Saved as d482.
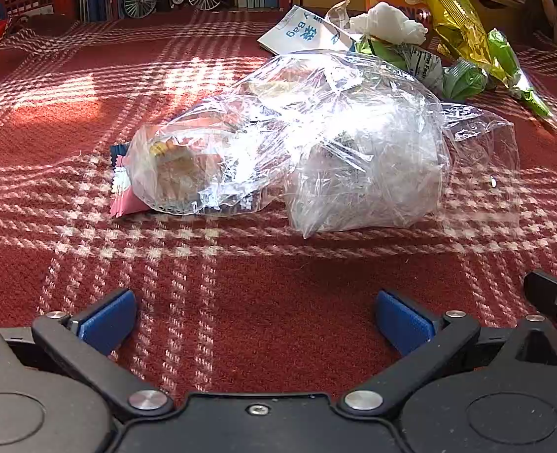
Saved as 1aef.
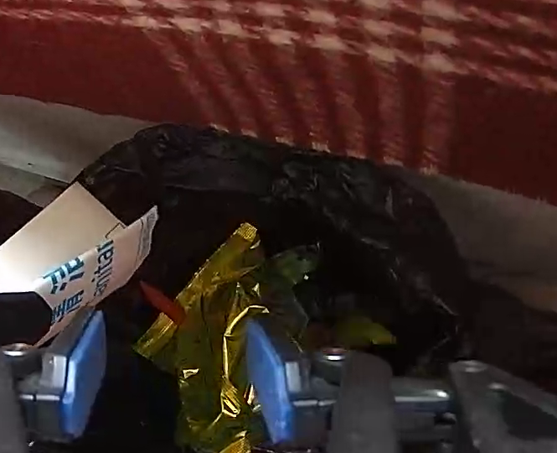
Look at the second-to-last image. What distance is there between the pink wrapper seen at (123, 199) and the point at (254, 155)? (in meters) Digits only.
0.081
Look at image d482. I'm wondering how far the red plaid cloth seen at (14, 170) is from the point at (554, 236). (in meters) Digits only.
0.360
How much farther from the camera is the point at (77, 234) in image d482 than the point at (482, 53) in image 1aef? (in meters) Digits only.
0.044
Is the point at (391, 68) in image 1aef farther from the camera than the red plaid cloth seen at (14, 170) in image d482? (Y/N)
N
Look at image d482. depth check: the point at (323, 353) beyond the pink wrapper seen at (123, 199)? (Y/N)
N
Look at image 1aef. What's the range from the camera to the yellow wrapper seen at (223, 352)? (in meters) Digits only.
0.443
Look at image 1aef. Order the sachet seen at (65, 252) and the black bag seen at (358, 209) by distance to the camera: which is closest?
sachet
